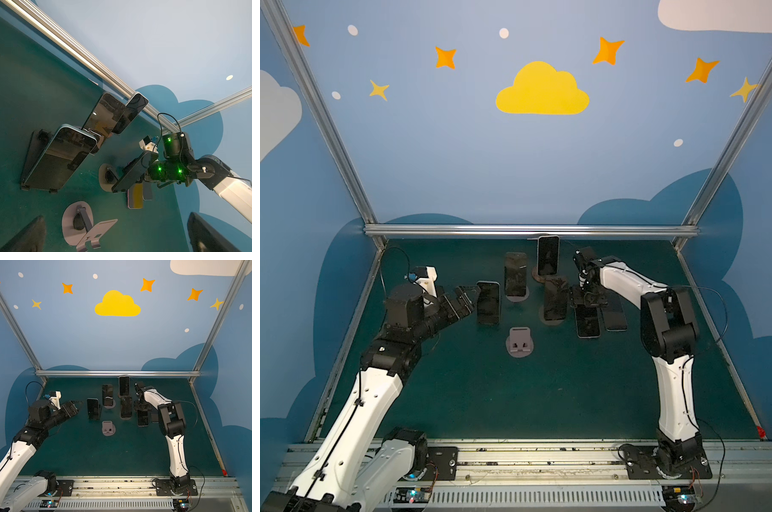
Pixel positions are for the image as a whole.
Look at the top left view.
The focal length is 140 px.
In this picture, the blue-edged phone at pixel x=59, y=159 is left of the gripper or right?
left

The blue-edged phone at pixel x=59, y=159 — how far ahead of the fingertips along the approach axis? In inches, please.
around 5.7 inches

